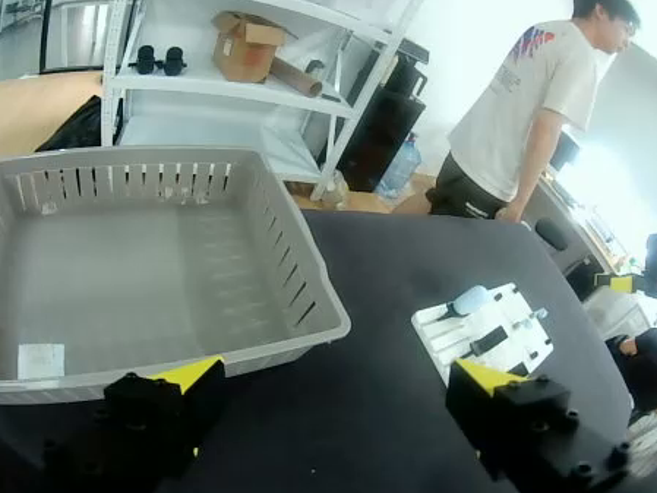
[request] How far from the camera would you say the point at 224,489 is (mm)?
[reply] Around 164 millimeters.
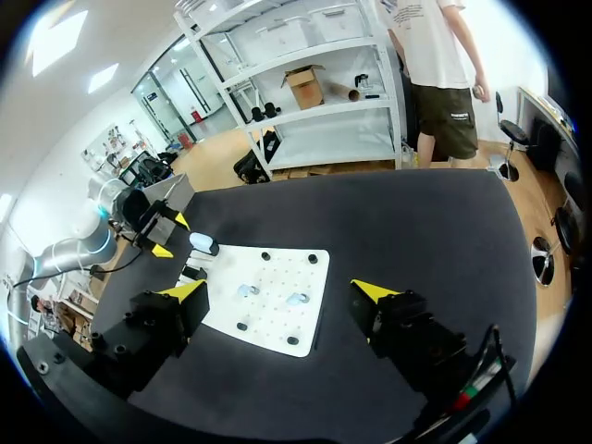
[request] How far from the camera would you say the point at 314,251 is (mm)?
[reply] Around 296 millimeters.
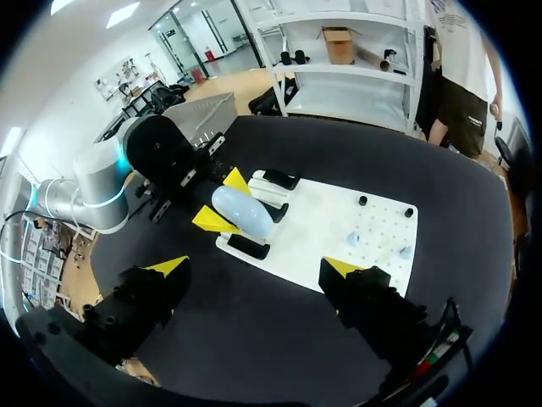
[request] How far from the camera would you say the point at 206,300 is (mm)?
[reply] Around 237 millimeters.
